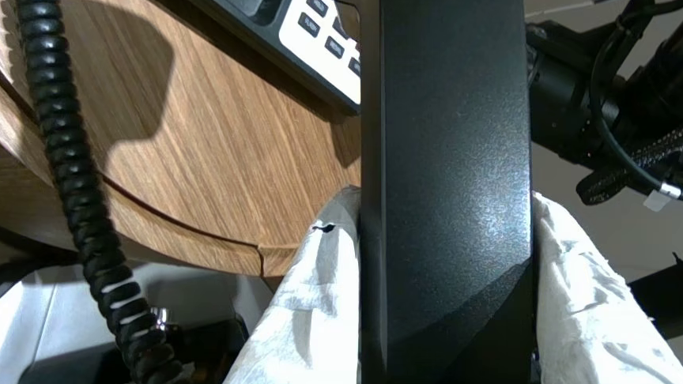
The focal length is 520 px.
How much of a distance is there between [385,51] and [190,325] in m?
0.73

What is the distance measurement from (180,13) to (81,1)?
0.160 ft

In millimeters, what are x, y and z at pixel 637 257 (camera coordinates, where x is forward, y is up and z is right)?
(887, -120, 546)

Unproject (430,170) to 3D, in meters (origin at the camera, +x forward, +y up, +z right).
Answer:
(0.095, 0.004, 0.017)

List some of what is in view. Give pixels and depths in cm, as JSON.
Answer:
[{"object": "handset", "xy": [444, 139], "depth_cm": 9.6}]

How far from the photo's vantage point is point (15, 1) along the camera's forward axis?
22.9 centimetres

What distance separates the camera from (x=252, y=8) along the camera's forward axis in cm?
29.0

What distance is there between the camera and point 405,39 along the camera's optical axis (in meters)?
0.10

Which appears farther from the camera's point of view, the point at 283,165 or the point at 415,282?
the point at 283,165

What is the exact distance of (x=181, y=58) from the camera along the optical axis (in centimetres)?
29.5

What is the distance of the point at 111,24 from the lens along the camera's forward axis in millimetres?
268

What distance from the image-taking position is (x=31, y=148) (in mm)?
231

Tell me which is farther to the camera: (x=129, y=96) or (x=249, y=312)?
(x=249, y=312)

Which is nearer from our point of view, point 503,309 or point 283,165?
point 503,309

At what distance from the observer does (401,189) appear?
94 mm

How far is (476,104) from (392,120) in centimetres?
1.6

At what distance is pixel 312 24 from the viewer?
30.5 centimetres

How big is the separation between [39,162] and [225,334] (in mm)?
620
